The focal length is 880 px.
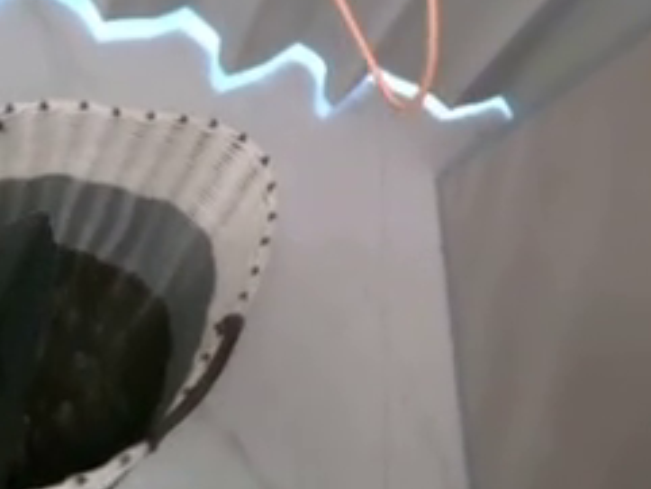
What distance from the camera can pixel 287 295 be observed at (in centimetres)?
135.0

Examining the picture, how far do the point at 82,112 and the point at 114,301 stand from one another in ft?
1.20

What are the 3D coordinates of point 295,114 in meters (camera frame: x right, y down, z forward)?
(-0.052, -0.217, 1.482)

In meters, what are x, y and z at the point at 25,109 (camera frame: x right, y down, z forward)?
(-0.275, -0.123, 0.799)

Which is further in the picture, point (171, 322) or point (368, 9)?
point (368, 9)

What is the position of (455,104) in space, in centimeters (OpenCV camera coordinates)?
(23.6, -25.6, 161.7)

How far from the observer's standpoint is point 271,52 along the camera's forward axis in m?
1.45

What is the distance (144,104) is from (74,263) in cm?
38.0

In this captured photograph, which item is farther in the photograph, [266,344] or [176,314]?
[266,344]

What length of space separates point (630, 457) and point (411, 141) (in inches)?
27.18

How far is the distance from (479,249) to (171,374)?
62.0 centimetres

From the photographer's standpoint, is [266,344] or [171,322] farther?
[266,344]

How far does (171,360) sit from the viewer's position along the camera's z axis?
1.06 metres

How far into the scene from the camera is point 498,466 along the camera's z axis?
1.29 meters

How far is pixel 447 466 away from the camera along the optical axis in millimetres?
1334

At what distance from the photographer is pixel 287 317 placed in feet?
4.38

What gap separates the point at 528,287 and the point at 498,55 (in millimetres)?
425

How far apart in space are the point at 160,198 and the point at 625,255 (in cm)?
62.0

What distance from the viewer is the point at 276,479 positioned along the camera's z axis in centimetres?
122.3

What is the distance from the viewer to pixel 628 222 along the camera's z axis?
1183 mm

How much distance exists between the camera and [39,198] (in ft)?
3.16
